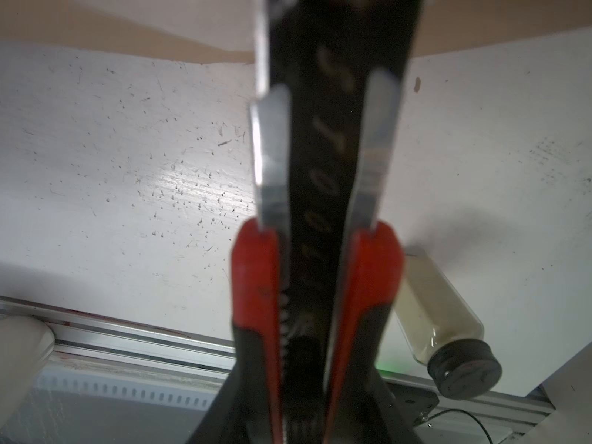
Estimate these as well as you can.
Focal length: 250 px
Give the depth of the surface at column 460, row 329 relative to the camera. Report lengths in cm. Approx. 16.8 centimeters
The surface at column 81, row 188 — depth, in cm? Approx. 20.6 centimeters
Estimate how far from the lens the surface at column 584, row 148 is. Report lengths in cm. Approx. 20.0 centimeters
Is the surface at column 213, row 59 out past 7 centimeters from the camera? Yes
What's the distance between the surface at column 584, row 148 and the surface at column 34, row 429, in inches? Approx. 27.3 inches
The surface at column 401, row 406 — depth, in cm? Approx. 35.9 centimeters
